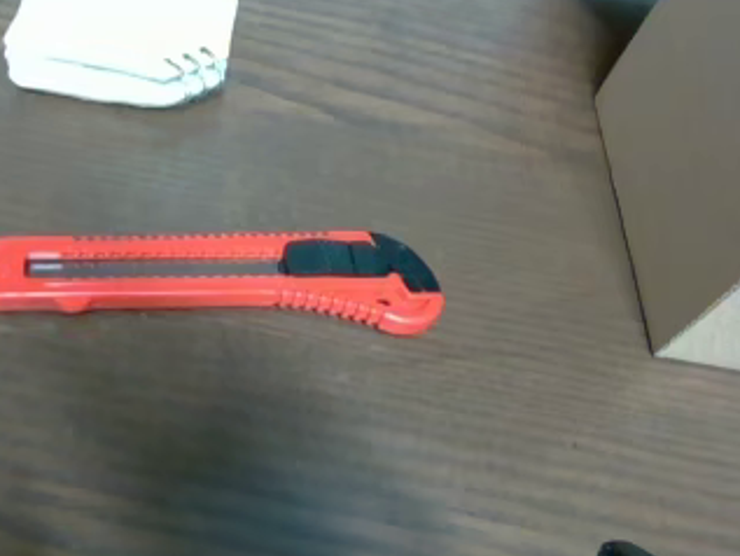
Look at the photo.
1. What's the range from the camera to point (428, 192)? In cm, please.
29.2 centimetres
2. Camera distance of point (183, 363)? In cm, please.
21.9 centimetres
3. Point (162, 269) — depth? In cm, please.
22.9 centimetres
